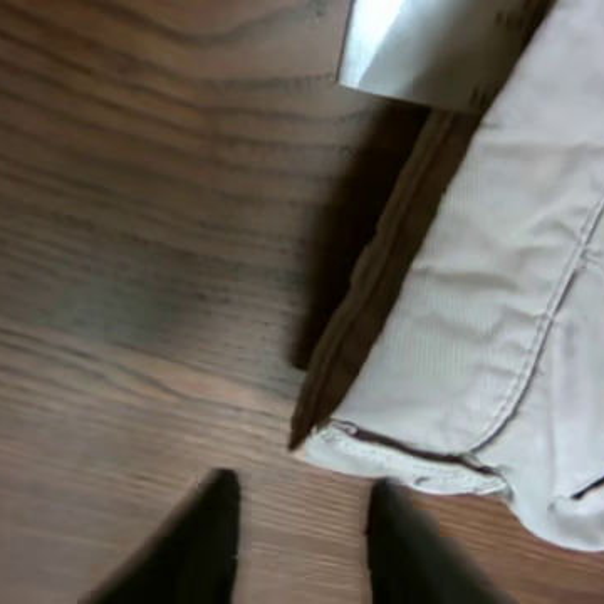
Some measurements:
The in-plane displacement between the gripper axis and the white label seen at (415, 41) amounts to 2.9cm to the right and 7.1cm up.
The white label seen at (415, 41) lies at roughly 14.3cm from the camera.
